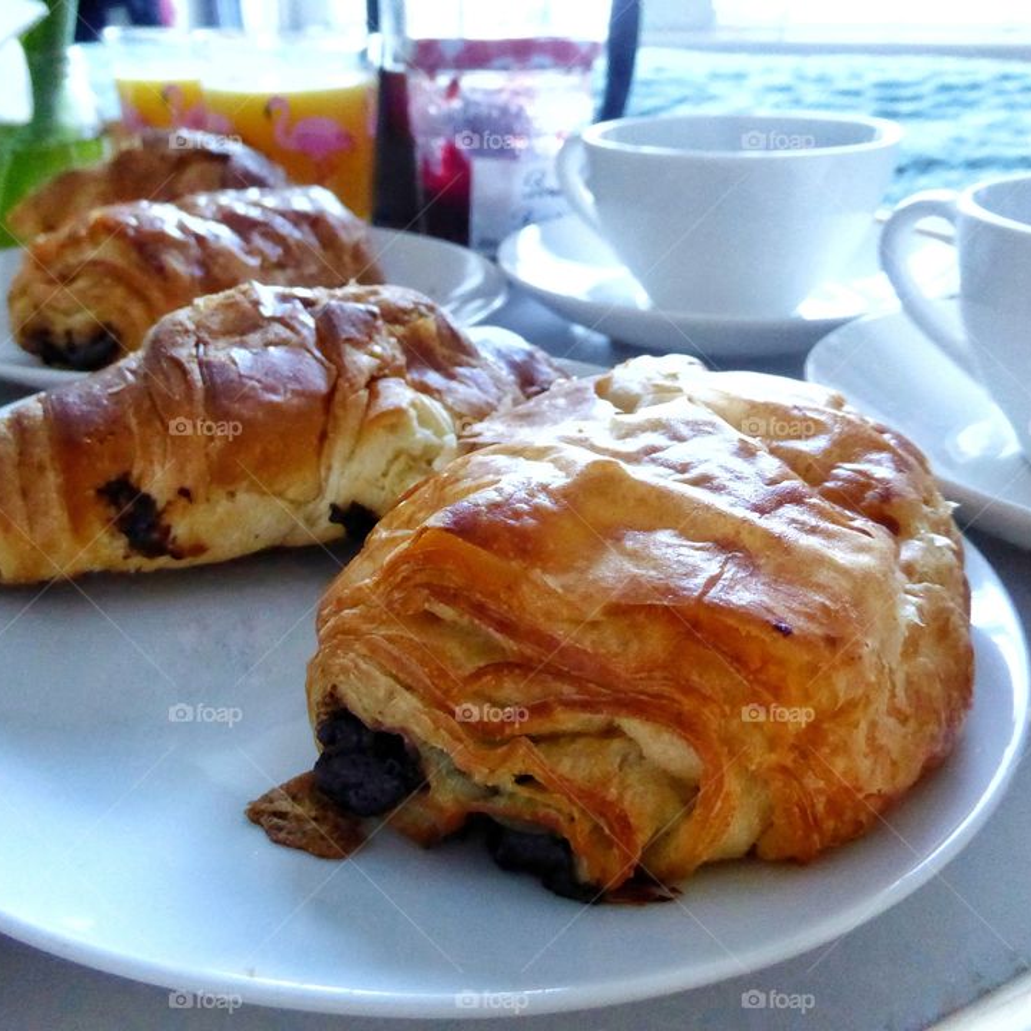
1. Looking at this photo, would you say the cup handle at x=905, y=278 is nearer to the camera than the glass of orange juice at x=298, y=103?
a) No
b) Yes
b
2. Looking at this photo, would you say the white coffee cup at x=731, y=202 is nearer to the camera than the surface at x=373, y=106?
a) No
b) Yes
b
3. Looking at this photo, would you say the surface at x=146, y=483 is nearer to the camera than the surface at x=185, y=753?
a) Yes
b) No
b
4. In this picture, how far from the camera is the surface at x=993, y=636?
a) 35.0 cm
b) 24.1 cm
a
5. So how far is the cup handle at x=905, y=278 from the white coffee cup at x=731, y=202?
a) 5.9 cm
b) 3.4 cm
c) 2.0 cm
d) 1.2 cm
a
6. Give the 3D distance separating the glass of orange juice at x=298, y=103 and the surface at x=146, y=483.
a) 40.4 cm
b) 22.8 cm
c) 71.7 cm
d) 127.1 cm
b
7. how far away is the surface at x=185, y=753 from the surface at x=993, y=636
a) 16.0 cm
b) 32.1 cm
a
